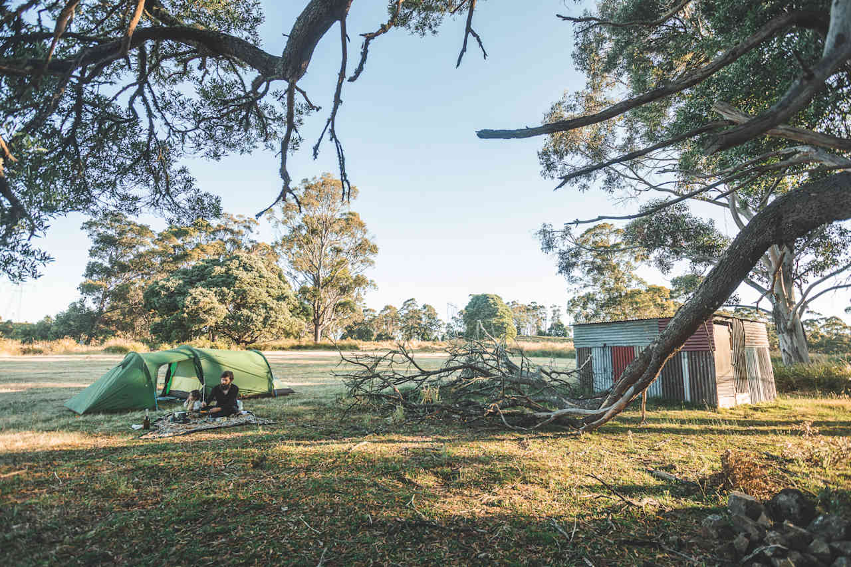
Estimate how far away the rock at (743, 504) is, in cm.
307.0
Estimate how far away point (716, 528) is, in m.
3.02
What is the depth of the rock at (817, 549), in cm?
238.7
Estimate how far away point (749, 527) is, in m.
2.80
